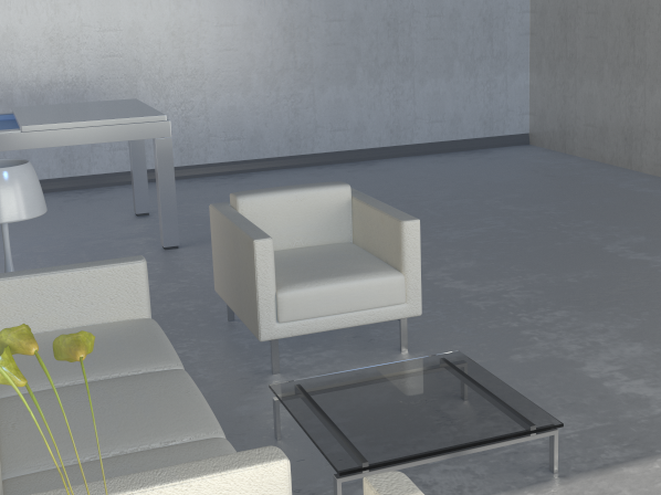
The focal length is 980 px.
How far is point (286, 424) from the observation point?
3.69 meters

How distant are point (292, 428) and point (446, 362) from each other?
2.04 ft

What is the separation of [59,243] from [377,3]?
390 centimetres

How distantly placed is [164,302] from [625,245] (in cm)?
277

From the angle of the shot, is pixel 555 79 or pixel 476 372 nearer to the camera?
pixel 476 372

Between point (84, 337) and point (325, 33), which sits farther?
point (325, 33)

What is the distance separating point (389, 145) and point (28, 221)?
11.5 feet

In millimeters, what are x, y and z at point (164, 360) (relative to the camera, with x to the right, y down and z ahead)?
(-560, 380, 3346)

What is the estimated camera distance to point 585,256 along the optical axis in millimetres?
5714

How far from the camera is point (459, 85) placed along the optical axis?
9.34m

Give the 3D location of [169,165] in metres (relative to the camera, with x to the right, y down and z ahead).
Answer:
(-1.00, -0.52, 6.14)

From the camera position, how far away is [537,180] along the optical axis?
7959 mm

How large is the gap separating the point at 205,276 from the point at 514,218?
90.2 inches

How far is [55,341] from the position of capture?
1.94m

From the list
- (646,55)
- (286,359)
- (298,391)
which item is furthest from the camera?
(646,55)

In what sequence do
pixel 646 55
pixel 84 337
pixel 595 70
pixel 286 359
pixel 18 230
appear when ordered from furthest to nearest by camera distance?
1. pixel 595 70
2. pixel 646 55
3. pixel 18 230
4. pixel 286 359
5. pixel 84 337

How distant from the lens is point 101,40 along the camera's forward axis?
8127 mm

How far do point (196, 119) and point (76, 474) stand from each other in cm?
624

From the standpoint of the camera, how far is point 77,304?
3722 mm

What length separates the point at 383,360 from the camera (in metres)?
4.27

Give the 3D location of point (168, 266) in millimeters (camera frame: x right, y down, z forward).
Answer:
(-961, 113, 5874)

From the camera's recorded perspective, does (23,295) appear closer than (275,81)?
Yes

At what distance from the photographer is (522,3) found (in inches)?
369
